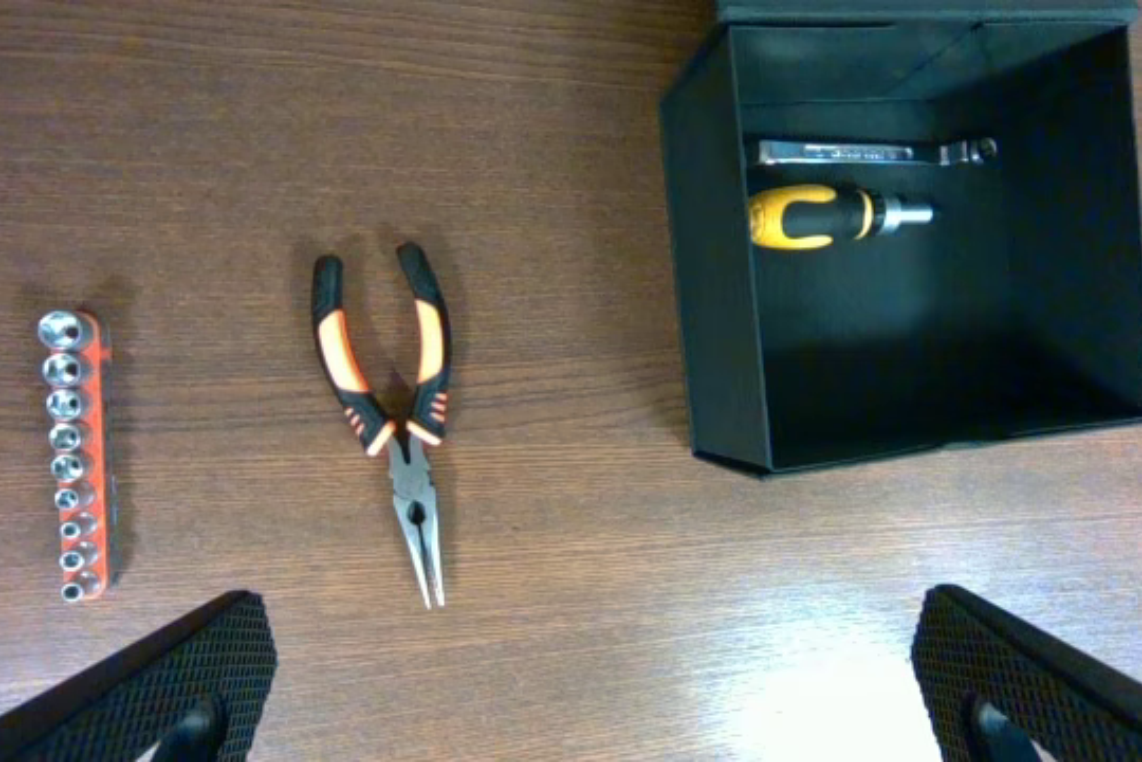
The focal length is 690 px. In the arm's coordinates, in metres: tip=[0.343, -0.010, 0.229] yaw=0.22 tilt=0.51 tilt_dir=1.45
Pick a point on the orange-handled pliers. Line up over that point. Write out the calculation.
Orange-handled pliers: at (373, 424)
Going straight down, the gripper lands at: (503, 461)
Offset right in the image ≈ -0.058 m
Offset up in the image ≈ 0.019 m
Image right, in the arm's axes = (cos(yaw), sin(yaw)) = (cos(0.22), sin(0.22)) = (0.976, 0.218)
Image up, in the arm's axes = (-sin(yaw), cos(yaw)) = (-0.218, 0.976)
Move = offset right · image right + offset up · image up = -0.058 · (0.976, 0.218) + 0.019 · (-0.218, 0.976) = (-0.061, 0.006) m
Goal = tip + move = (0.343, -0.010) + (-0.061, 0.006) = (0.282, -0.004) m
Distance to move = √((-0.061)² + 0.006²) = 0.061 m
Lined up to begin with (within 0.02 m)? 0.061 ≥ 0.02, so no
